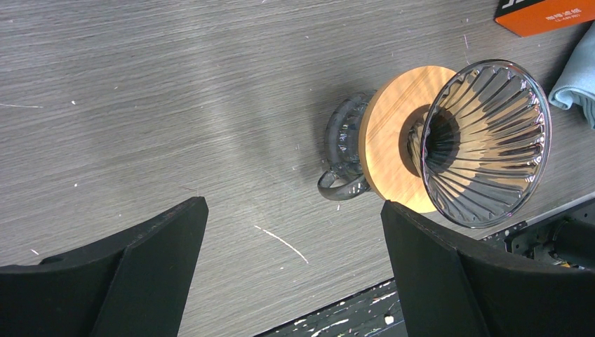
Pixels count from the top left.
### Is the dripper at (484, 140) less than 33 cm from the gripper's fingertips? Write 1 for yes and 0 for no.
1

